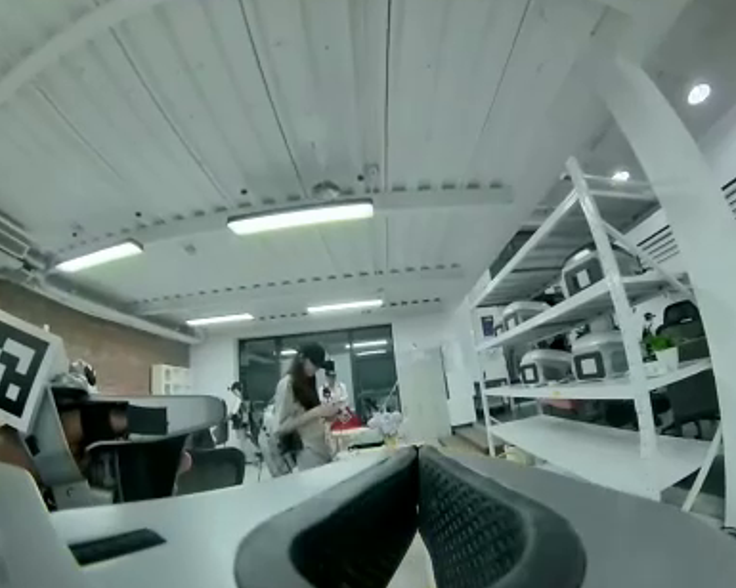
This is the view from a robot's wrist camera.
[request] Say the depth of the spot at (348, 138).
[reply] 200.0 centimetres
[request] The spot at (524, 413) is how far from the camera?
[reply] 435.0 centimetres
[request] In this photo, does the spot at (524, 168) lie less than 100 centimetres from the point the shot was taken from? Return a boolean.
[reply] false
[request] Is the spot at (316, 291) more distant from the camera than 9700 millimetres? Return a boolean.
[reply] false
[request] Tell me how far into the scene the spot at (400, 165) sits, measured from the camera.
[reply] 227.0 centimetres
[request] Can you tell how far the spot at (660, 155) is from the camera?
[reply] 86.7 centimetres
